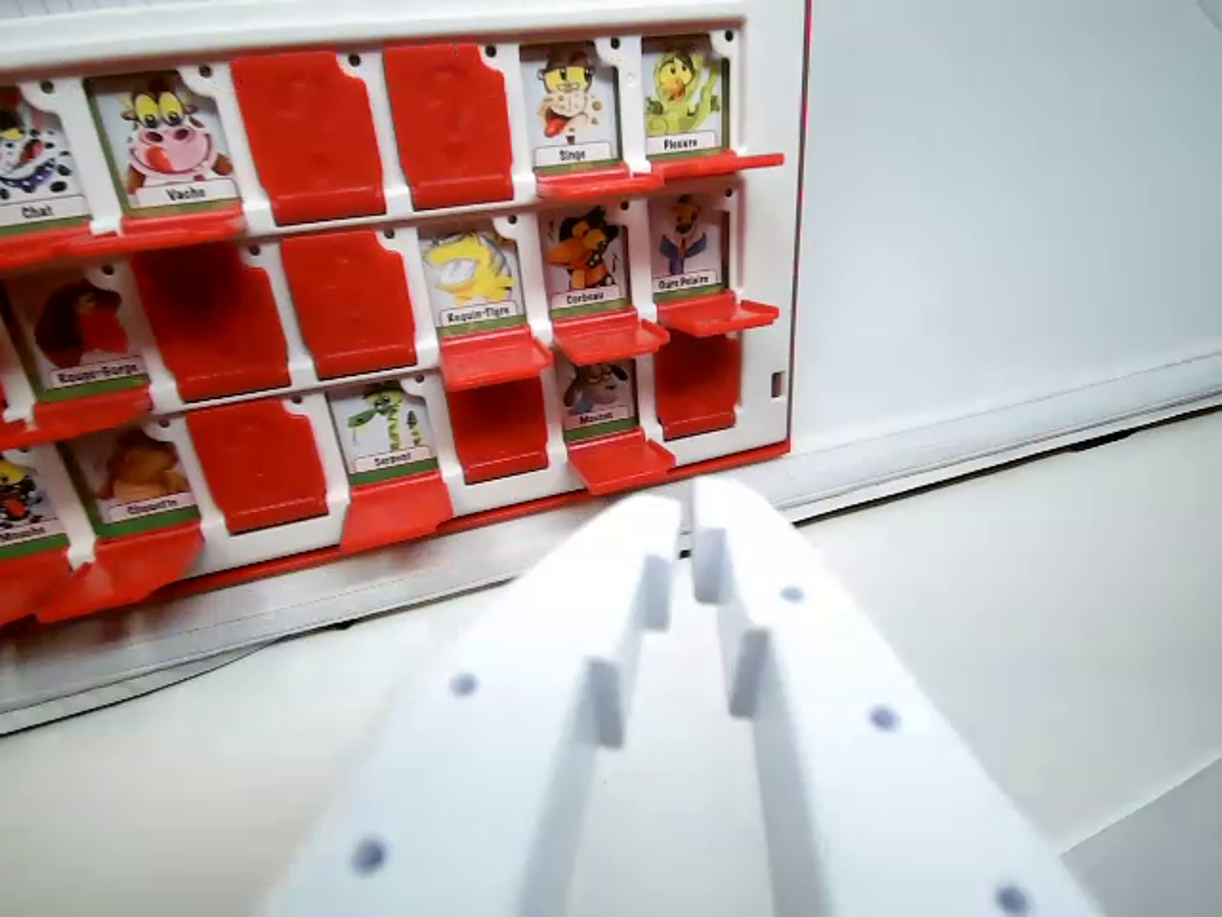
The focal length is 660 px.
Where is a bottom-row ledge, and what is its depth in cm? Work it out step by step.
Location: (621, 461)
Opposite edges: (578, 473), (667, 449)
Apparent span = √((667 - 578)² + (473 - 449)²) = 92 px
Real span ≈ 2.8 cm
Distance = focal length · real span / apparent span = 660 · 2.8 / 92 = 20.1 cm
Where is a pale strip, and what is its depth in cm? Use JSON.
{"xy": [993, 425], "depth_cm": 25.8}
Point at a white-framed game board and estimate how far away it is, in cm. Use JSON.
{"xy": [768, 96], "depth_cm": 18.4}
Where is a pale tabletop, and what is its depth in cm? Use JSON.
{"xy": [1041, 612], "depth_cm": 23.7}
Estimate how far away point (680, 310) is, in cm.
19.9
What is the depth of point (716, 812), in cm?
19.6
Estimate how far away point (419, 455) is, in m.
0.20
